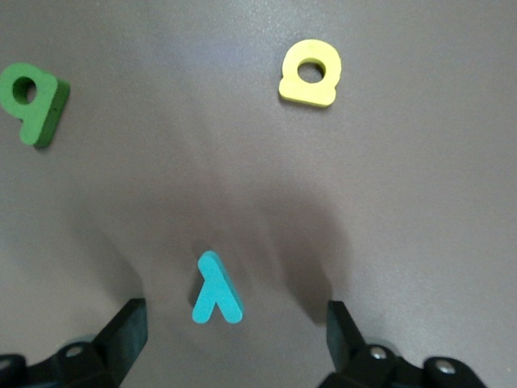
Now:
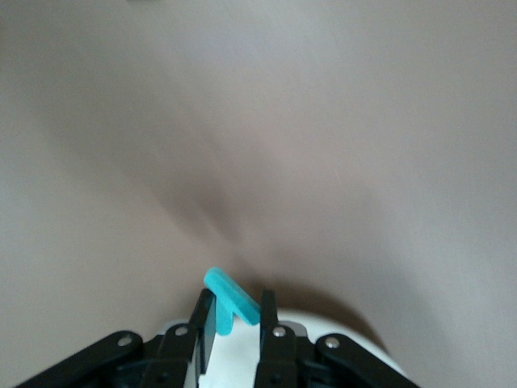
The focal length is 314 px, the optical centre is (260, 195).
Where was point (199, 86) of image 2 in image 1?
[359, 241]
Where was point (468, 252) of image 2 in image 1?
out of view
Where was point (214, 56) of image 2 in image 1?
[388, 210]
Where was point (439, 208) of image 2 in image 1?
out of view
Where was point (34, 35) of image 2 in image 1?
[142, 135]
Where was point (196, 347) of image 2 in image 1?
on the gripper
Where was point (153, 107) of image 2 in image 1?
[289, 255]
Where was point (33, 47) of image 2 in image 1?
[137, 148]
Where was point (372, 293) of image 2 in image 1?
out of view
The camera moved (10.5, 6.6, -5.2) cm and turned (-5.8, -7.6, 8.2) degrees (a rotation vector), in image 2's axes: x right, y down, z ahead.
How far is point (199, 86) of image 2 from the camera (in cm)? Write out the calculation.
Same point in image 1: (359, 241)
Lens distortion: small
Corrected for the turn = (359, 241) rotated by (5.8, 7.6, -8.2) degrees = (410, 192)
Shift in x = 410 - 199 = 211 px
Pixels from centre = 410 - 260 = 150 px
Depth = (focal length * move right - pixels from centre * move ahead) / shift = (314 * 10.5 - 150 * (-5.2)) / 211 = (3297 - (-780)) / 211 = 4077 / 211 = 19.3 cm
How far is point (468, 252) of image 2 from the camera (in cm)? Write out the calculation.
Same point in image 1: out of view, so can't triangulate
Depth by eye ~ 19.8 cm
